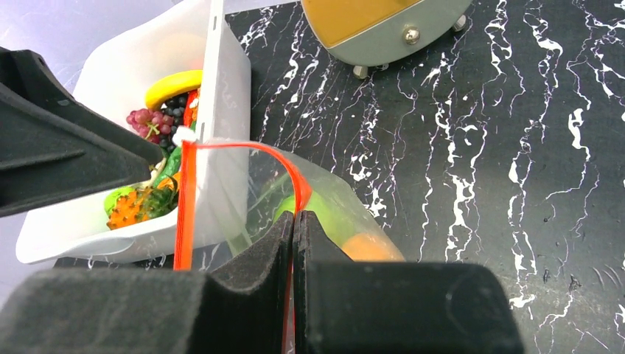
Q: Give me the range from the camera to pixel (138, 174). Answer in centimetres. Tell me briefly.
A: About 18.6 cm from the camera.
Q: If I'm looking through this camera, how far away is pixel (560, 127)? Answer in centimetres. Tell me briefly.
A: Roughly 36.0 cm.
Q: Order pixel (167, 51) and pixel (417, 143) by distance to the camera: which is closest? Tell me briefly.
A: The closer one is pixel (417, 143).
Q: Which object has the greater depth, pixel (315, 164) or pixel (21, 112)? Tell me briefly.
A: Pixel (315, 164) lies farther out.
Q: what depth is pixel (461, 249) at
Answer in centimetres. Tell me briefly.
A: Its depth is about 34.9 cm.
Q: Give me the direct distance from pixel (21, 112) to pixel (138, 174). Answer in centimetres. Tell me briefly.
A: Best guess: 6.0 cm.
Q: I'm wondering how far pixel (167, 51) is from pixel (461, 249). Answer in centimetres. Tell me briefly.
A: The distance is about 60.7 cm.
